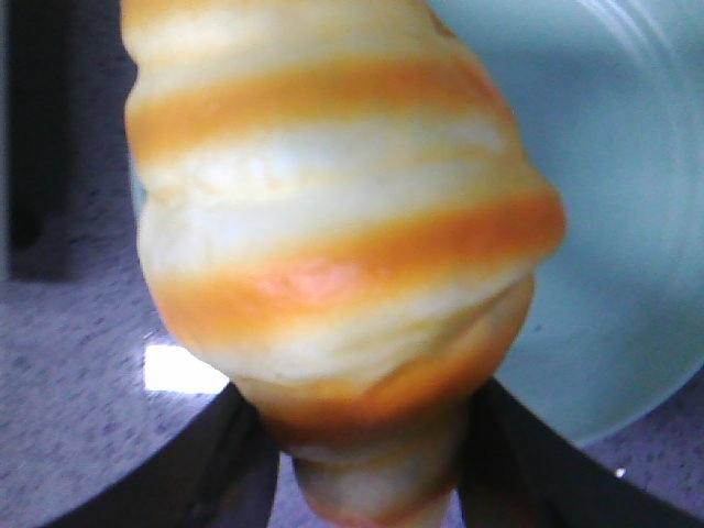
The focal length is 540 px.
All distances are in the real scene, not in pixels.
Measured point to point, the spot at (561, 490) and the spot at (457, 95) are 2.1 inches apart.
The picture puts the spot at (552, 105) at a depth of 7.3 inches.
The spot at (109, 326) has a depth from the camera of 8.5 inches.
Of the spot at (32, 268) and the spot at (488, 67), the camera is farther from the spot at (32, 268).
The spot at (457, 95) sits 3.0 inches from the camera.
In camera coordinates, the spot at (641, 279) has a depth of 6.9 inches.
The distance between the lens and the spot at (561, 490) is 2.7 inches.
